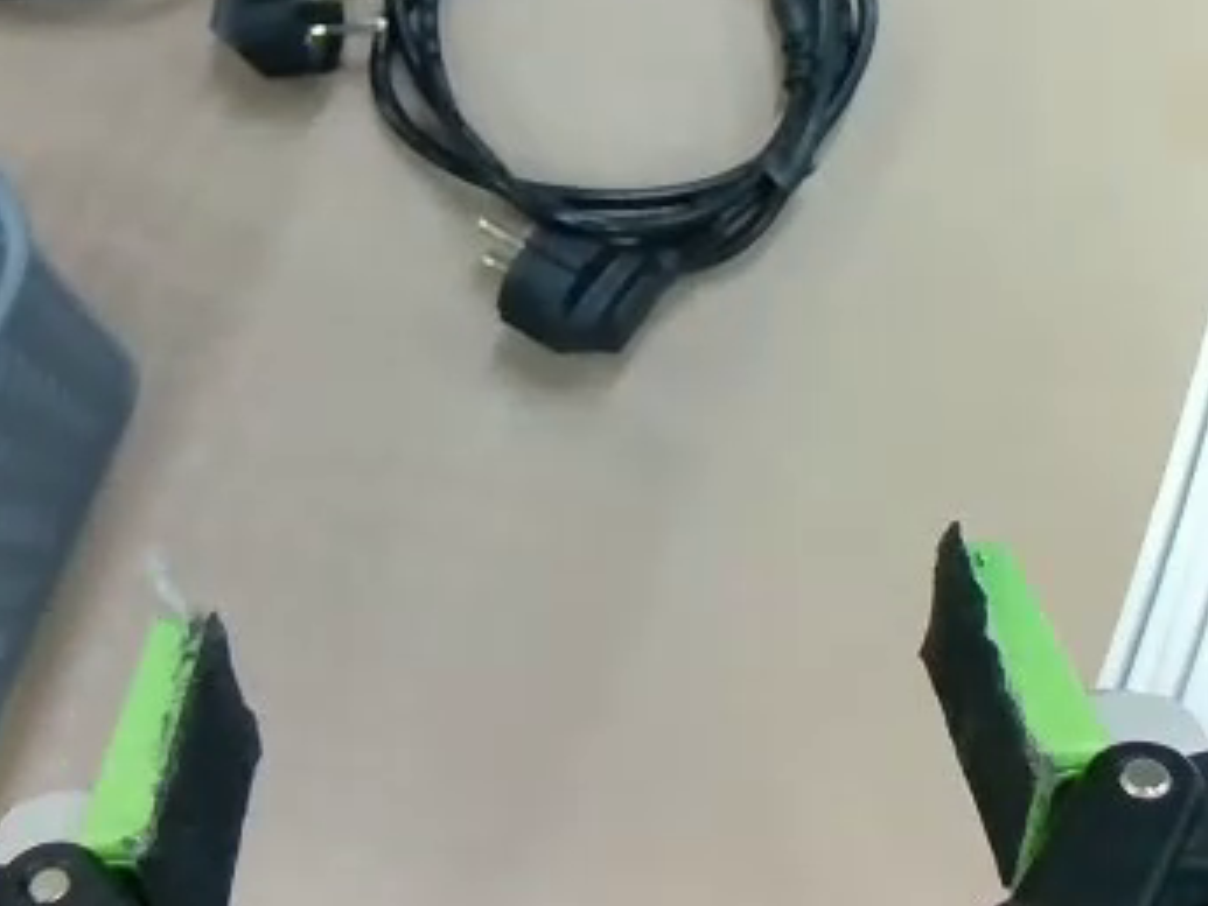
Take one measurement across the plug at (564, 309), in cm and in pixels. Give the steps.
Physical size ≈ 3.4 cm
Endpoints: (555, 351), (582, 235)
Apparent size = √((582 − 555)² + (351 − 235)²) = 119 px
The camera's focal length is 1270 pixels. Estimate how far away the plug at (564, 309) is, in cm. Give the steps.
Depth = focal length × physical size / apparent size = 1270 × 3.4 / 119 = 36.3 cm
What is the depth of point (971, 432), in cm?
38.5
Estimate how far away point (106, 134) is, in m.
0.39
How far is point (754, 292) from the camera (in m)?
0.39
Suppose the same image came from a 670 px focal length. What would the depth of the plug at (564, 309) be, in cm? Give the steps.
Depth = focal length × physical size / apparent size = 670 × 3.4 / 119 = 19.1 cm
